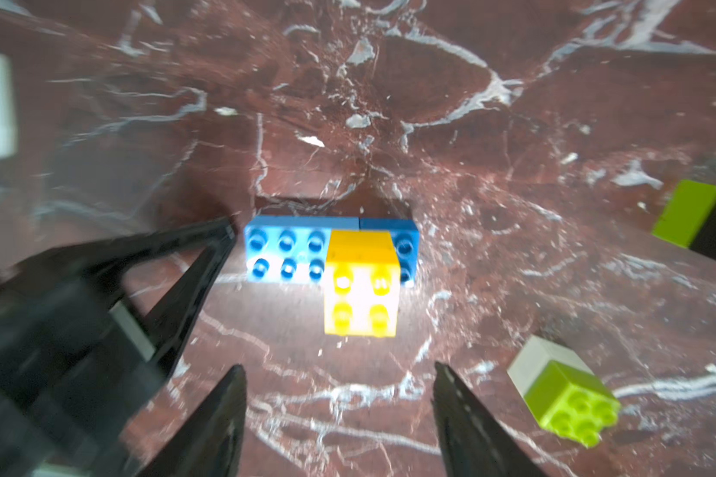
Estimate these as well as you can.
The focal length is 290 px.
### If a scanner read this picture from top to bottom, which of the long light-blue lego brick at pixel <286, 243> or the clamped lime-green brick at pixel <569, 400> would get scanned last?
The clamped lime-green brick.

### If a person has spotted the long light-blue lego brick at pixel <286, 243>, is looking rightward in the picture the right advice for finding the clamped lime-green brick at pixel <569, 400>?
Yes.

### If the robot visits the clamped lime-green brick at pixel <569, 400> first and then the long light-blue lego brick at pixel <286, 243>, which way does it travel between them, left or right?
Left.

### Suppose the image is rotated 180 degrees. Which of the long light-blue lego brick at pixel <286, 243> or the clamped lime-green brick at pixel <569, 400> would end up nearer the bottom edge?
The long light-blue lego brick.

